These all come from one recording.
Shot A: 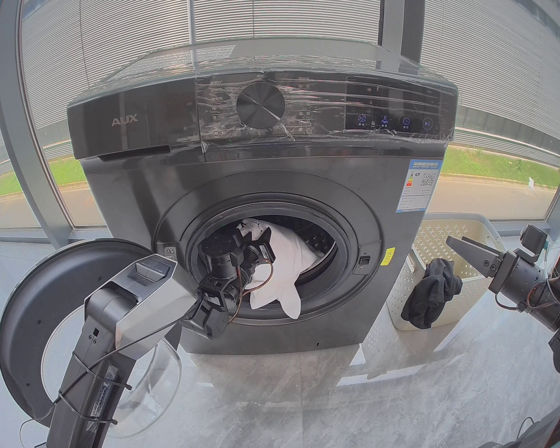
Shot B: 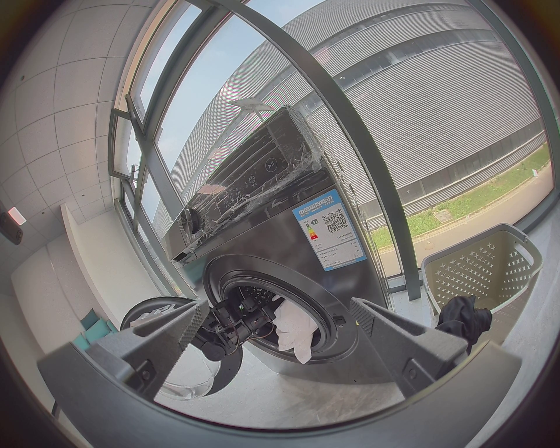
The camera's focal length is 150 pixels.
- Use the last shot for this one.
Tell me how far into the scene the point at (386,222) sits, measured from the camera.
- Approximately 51.4 cm.
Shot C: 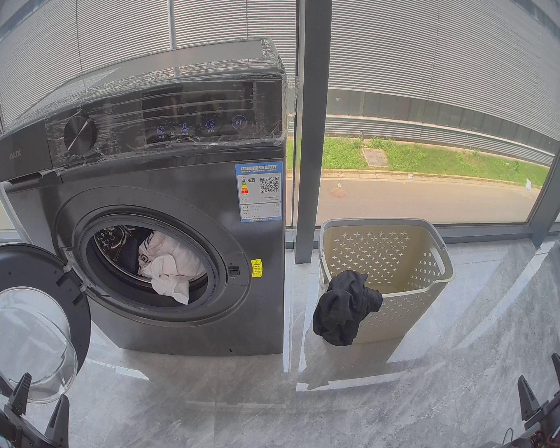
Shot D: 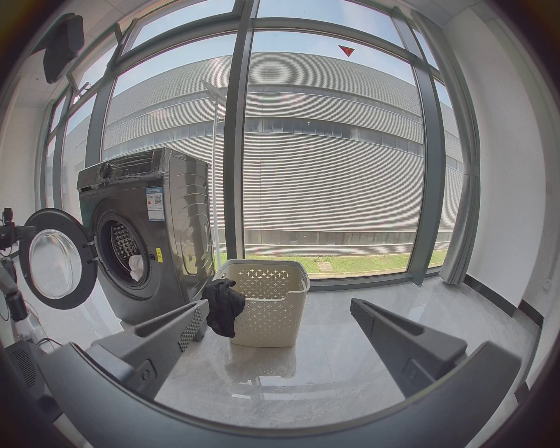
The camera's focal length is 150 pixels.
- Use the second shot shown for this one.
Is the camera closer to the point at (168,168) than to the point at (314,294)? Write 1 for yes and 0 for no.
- 0
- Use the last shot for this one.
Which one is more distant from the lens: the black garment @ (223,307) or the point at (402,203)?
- The point at (402,203).
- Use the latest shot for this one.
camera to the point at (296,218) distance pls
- Approximately 92.7 cm.
